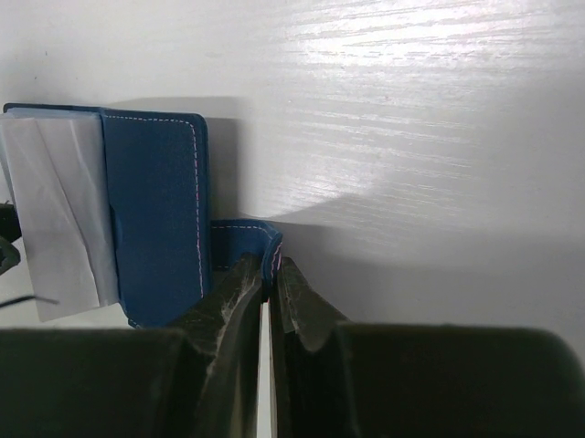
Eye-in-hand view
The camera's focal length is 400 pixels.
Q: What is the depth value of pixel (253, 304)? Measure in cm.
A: 10.5 centimeters
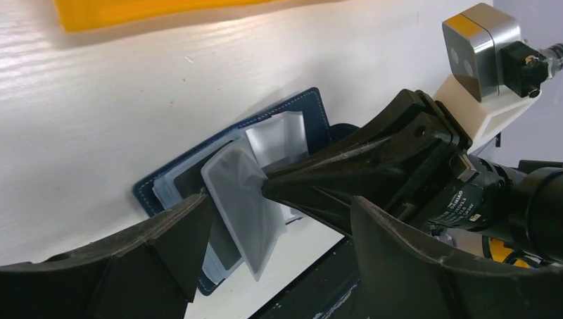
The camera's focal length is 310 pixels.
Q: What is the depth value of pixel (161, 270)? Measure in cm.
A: 9.3 centimeters
